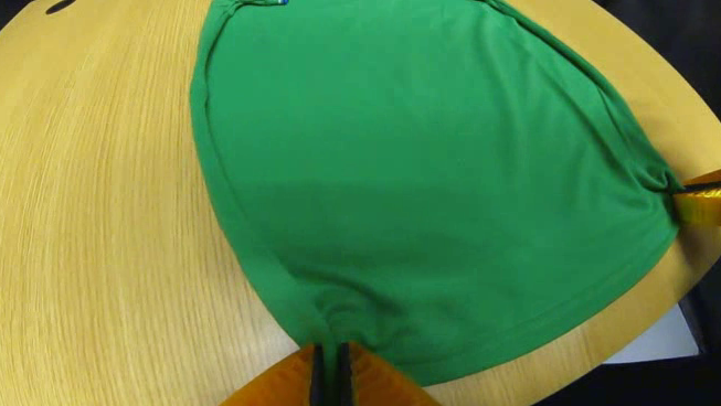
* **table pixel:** (x=54, y=214)
